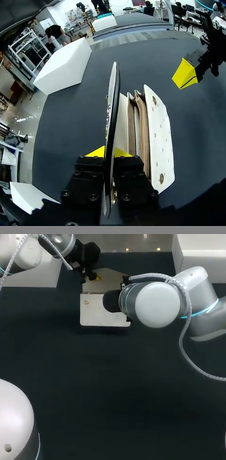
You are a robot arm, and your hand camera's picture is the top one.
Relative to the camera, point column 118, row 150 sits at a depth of 10.2 centimetres.
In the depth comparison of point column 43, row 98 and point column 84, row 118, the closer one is point column 84, row 118.
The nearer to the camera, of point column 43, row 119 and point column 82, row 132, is point column 82, row 132.
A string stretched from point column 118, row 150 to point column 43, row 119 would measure 54.8 centimetres.
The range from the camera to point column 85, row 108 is 40.4 centimetres.
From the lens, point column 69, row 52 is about 45.3 centimetres away.
